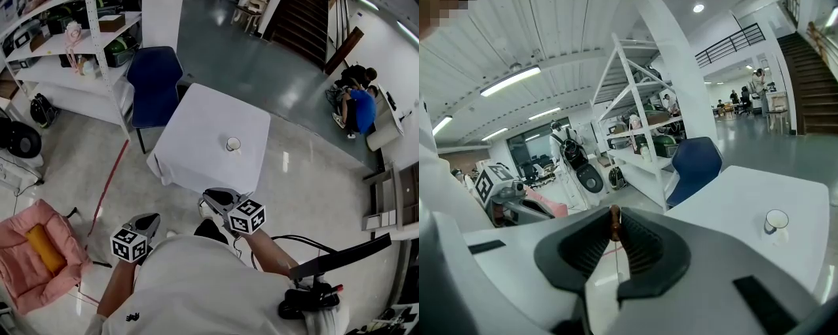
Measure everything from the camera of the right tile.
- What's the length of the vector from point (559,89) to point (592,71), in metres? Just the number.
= 1.21
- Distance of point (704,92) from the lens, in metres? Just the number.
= 0.94
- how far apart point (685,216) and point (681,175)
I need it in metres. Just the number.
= 0.72
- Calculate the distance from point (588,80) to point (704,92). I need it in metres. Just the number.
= 3.44
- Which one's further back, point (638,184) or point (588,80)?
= point (588,80)
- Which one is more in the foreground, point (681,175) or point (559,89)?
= point (681,175)
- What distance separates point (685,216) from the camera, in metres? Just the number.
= 0.51
